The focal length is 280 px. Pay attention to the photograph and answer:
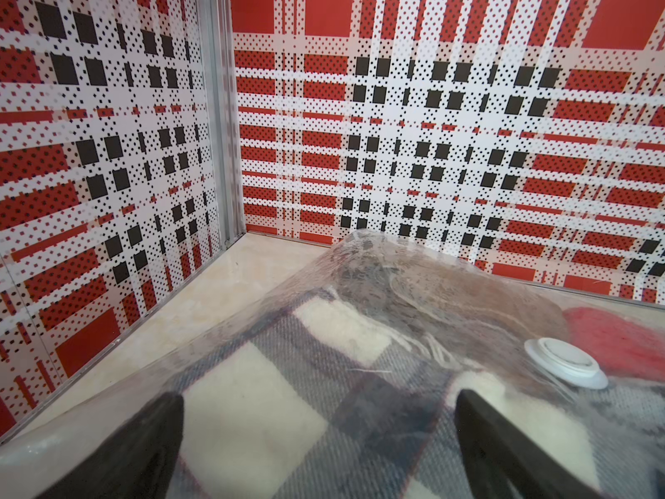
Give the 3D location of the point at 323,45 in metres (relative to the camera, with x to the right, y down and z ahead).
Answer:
(-0.014, -0.292, 0.423)

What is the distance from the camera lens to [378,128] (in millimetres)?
461

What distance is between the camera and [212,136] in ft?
1.486

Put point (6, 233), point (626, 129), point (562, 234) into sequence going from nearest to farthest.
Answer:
point (6, 233)
point (626, 129)
point (562, 234)

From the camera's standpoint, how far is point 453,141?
17.80 inches

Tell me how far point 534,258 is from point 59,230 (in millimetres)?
665

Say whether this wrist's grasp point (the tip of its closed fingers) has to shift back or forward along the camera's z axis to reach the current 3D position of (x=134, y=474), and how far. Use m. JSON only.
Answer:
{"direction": "back", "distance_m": 0.026}

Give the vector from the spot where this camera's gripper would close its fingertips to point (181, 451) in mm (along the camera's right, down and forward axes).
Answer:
(-79, 57, 57)

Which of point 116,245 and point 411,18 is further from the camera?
point 411,18

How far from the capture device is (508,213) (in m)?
0.488

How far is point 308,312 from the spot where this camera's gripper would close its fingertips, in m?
0.154

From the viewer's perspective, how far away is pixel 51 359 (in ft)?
0.855

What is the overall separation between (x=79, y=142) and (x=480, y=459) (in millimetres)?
374

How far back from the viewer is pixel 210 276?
0.428 m

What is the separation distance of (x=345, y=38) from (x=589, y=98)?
0.346 metres

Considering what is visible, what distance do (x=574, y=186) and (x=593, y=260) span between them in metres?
0.132

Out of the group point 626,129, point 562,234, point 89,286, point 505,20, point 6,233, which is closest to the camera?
point 6,233

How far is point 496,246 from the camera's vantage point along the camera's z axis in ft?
1.677

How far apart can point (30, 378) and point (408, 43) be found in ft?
1.893

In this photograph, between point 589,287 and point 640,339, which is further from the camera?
point 589,287

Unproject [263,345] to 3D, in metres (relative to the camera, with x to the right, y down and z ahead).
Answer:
(-0.054, 0.069, 0.211)

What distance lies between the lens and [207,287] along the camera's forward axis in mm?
406

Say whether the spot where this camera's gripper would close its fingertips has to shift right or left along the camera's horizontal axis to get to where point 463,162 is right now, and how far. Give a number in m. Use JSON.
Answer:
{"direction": "right", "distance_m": 0.215}

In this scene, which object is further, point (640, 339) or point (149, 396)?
point (640, 339)

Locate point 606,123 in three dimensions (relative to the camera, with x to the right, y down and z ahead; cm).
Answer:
(37.9, -16.4, 41.1)

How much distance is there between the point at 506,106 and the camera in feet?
1.381

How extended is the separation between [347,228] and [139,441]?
19.12 inches
